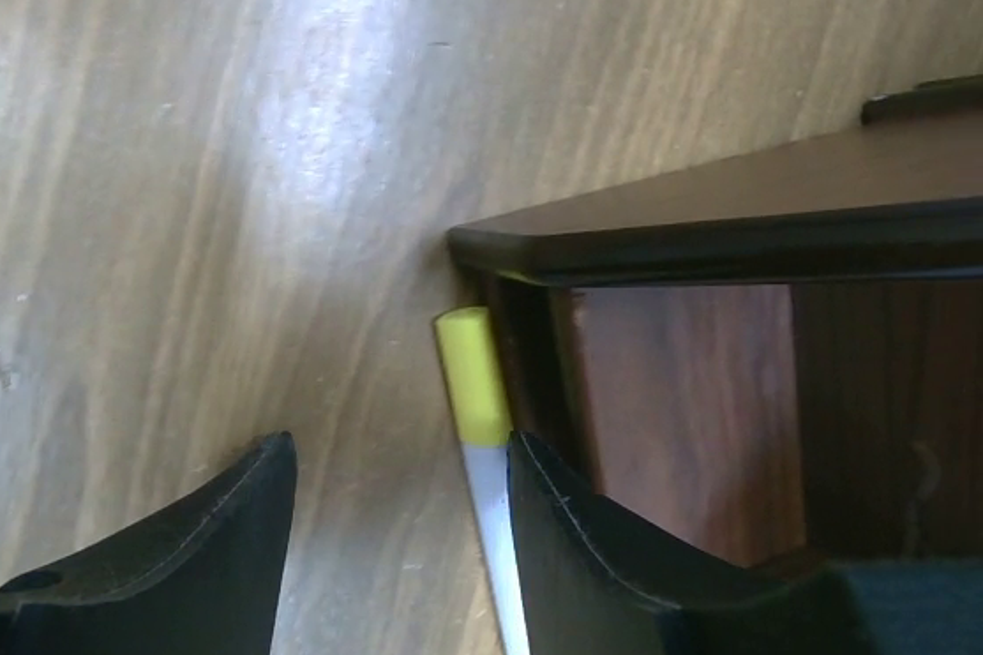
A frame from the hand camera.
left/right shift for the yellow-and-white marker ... right by 2 centimeters
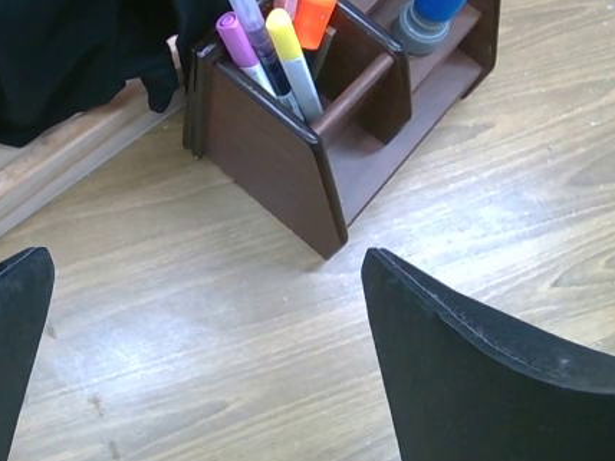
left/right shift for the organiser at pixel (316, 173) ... right by 5 centimeters
